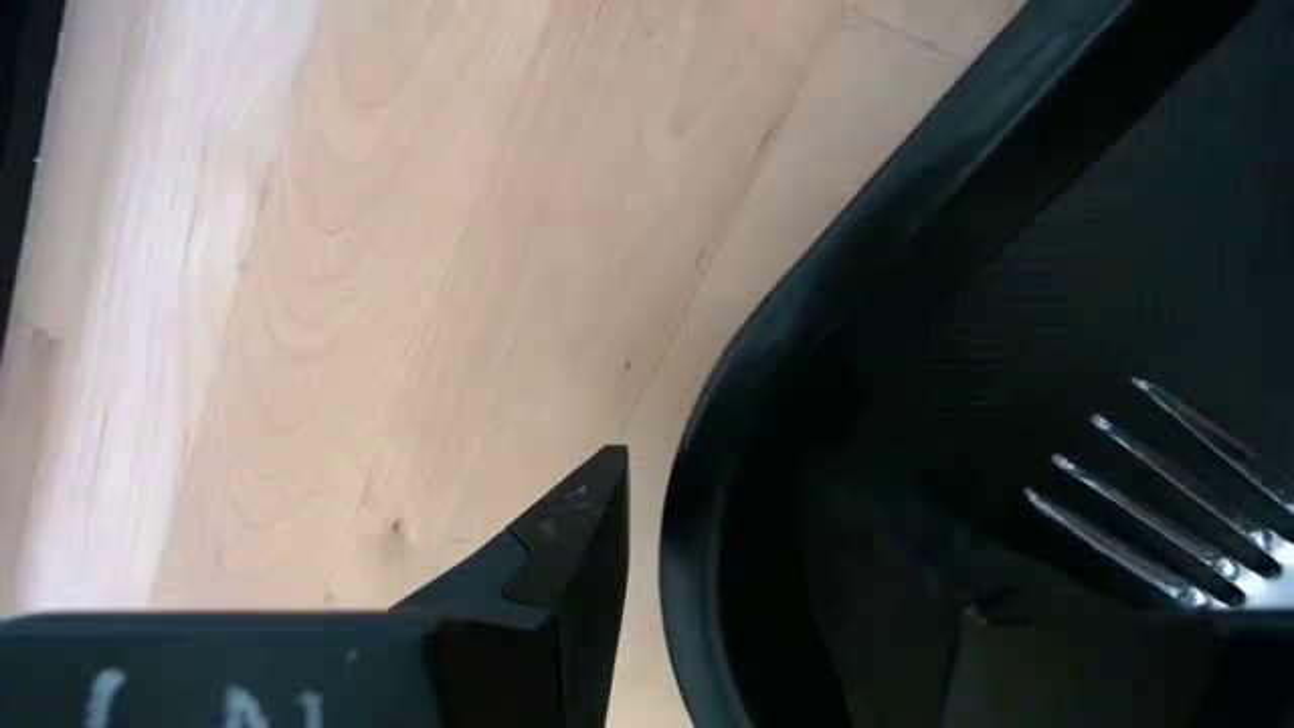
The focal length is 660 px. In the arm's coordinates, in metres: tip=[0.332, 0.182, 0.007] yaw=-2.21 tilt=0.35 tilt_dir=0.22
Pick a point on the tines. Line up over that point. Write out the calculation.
Tines: at (1161, 522)
Spot straight below the gripper: (712, 484)
Offset right in the picture: about 0.068 m
Offset up in the picture: about -0.002 m
Picture right, in the arm's axes = (cos(yaw), sin(yaw)) = (cos(-2.21), sin(-2.21)) = (-0.597, -0.803)
Picture up, in the arm's axes = (-sin(yaw), cos(yaw)) = (0.803, -0.597)
Move = offset right * picture right + offset up * picture up = 0.068 * (-0.597, -0.803) + (-0.002) * (0.803, -0.597) = (-0.042, -0.053) m
Target = tip + move = (0.332, 0.182) + (-0.042, -0.053) = (0.290, 0.129) m
Length of the move = sqrt((-0.042)^2 + (-0.053)^2) = 0.068 m
Already lined up (within 0.02 m)? 0.068 >= 0.02, so no
